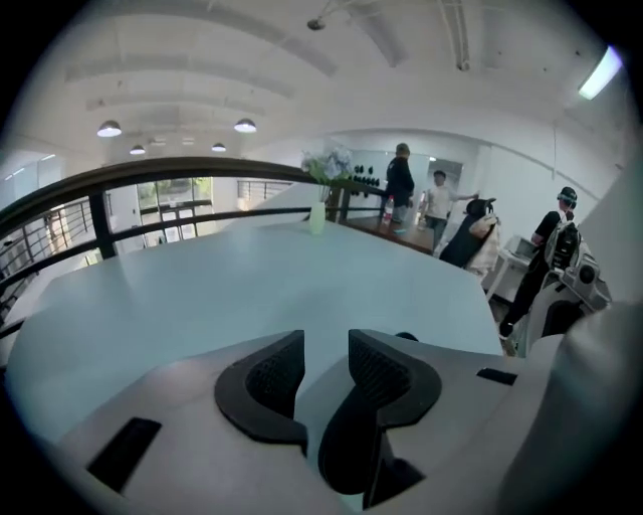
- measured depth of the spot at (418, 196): 11.5 feet
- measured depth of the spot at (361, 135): 9.9 feet
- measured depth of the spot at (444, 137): 6.5 feet
